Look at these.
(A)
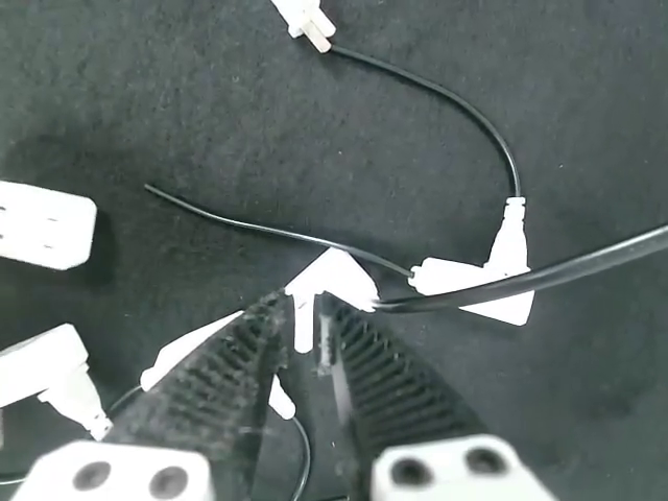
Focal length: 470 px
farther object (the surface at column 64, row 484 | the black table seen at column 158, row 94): the black table seen at column 158, row 94
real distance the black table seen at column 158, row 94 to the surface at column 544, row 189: 19 centimeters
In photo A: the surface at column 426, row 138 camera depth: 23 centimeters
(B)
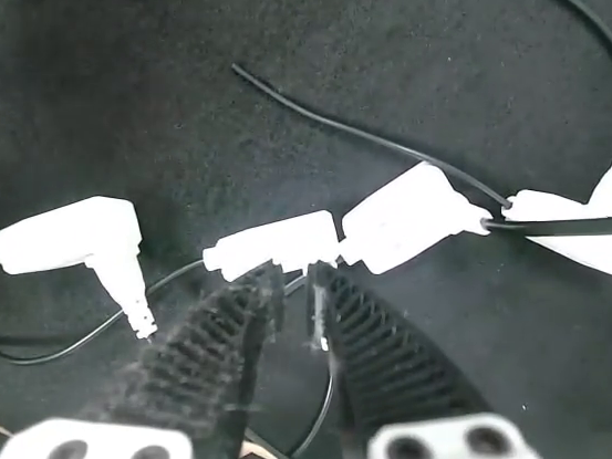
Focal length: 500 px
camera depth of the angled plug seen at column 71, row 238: 20 centimeters
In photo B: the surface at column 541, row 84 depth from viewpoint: 22 centimeters
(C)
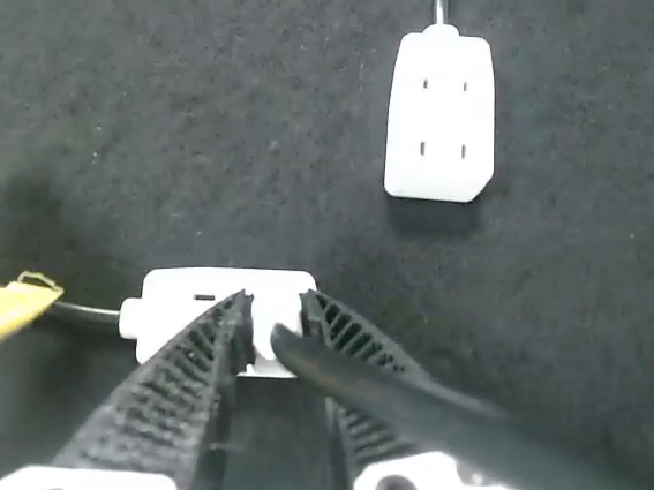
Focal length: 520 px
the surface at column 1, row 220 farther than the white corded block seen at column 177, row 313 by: 3 centimeters
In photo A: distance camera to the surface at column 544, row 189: 24 centimeters
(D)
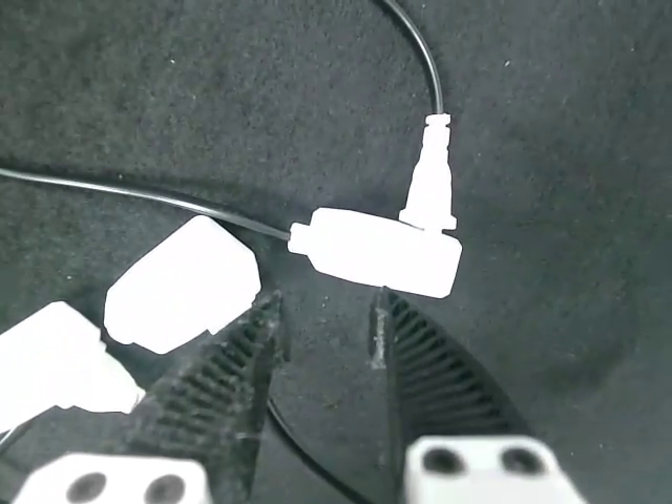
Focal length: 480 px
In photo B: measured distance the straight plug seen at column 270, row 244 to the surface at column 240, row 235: 2 centimeters
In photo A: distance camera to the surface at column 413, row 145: 23 centimeters
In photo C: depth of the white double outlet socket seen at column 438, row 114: 15 centimeters
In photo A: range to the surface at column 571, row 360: 26 centimeters
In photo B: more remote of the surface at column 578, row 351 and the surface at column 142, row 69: the surface at column 578, row 351
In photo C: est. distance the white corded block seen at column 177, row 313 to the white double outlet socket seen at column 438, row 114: 9 centimeters
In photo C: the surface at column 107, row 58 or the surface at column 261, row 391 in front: the surface at column 261, row 391
